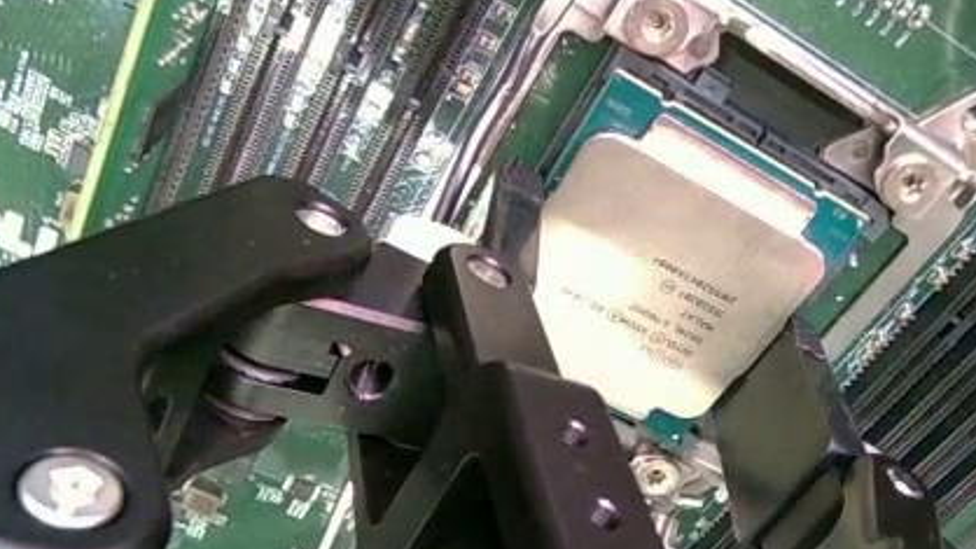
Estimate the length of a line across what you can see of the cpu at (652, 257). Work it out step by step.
Real size ≈ 4.3 cm
Endpoints: (549, 194), (776, 333)
Apparent size = √((776 − 549)² + (333 − 194)²) = 266 px
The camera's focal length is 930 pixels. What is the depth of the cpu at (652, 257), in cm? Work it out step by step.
Distance = focal length × real size / apparent size = 930 × 4.3 / 266 = 15.0 cm
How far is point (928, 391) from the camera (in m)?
0.168
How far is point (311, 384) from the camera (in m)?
0.106
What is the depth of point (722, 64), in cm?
13.4
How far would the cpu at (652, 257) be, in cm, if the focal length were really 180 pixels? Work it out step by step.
Distance = focal length × real size / apparent size = 180 × 4.3 / 266 = 2.9 cm
